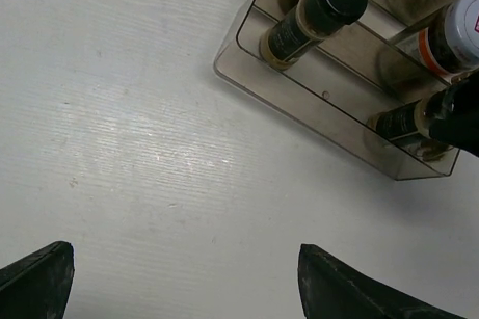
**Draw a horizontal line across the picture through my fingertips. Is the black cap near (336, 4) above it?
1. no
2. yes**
2. yes

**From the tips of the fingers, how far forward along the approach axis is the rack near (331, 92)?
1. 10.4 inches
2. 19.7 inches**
1. 10.4 inches

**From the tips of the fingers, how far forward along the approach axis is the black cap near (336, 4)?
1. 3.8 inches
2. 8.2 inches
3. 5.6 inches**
2. 8.2 inches

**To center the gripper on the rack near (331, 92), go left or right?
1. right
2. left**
1. right

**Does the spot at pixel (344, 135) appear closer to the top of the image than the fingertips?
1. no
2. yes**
2. yes

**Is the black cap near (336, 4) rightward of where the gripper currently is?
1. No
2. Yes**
2. Yes

